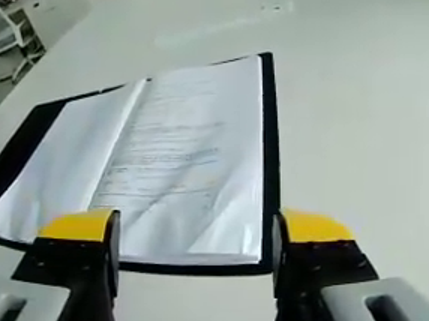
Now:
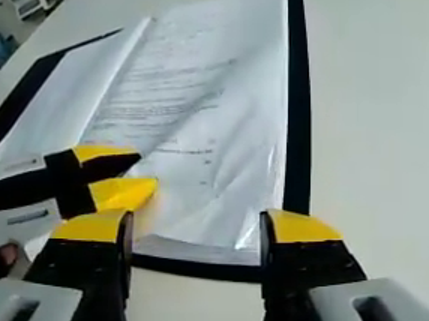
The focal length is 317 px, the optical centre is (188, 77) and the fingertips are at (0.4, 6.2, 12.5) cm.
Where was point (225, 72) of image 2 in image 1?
[215, 132]
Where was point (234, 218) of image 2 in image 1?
[236, 232]
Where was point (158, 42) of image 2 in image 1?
[155, 102]
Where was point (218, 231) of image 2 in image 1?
[222, 242]
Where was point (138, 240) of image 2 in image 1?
[158, 254]
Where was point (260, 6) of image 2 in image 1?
[240, 76]
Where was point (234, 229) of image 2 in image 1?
[237, 240]
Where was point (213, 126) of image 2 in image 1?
[210, 173]
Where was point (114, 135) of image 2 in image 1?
[128, 177]
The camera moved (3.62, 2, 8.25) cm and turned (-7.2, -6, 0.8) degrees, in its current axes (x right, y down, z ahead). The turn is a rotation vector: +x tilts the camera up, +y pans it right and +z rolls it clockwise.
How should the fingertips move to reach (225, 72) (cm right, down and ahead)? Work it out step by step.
In image 1: (215, 132)
Lens distortion: small
With the camera's turn undone = (215, 132) rotated by (7.2, 6, -0.8) degrees = (249, 91)
Shift in x = 249 − 225 = 24 px
Pixels from centre = 249 − 188 = 61 px
Depth = (focal length × move right − pixels from centre × move ahead) / shift = (317 × 3.62 − 61 × 8.25) / 24 = (1147.54 − 503.25) / 24 = 644.29 / 24 = 26.8 cm
Right of the camera = (x − centre x) × depth / focal length = (225 − 188) × 26.8 / 317 = 3.1 cm
Down from the camera = (y − centre y) × depth / focal length = (72 − 77) × 26.8 / 317 = -0.4 cm
From the fingertips = (right, down, depth) − fingertips = (3.1, -0.4, 26.8) − (0.4, 6.2, 12.5) = (2.7, -6.6, 14.3) cm
Between the fingers? no
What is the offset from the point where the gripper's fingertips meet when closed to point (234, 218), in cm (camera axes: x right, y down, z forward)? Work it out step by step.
In image 1: (236, 232)
Lens distortion: too large to triangulate
Estimated depth ≈ 15.6 cm
Right of the camera ≈ 2.5 cm
Down from the camera ≈ 7.5 cm
From the fingertips = (right, down, depth) − fingertips = (2.5, 7.5, 15.6) − (0.4, 6.2, 12.5) = (2.1, 1.3, 3.1) cm
Between the fingers? no
